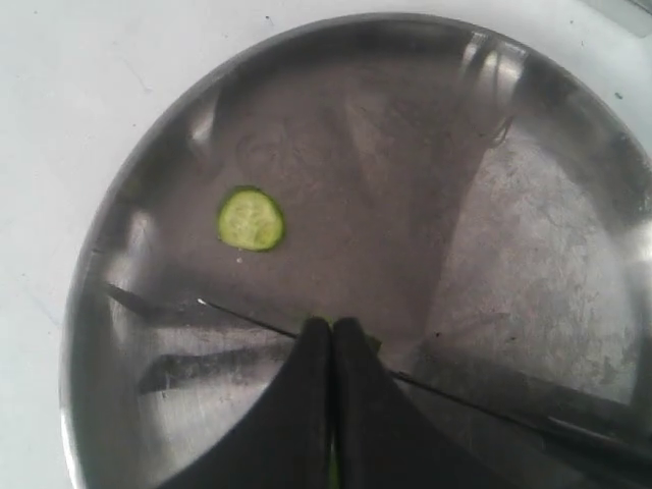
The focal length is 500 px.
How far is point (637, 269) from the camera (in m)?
0.246
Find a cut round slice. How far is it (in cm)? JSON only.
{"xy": [252, 218], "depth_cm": 19.6}
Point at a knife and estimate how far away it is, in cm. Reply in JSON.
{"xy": [458, 398], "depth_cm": 21.1}
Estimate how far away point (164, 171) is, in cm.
19.5
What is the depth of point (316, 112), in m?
0.214
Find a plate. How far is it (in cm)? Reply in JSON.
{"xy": [489, 204], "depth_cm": 22.9}
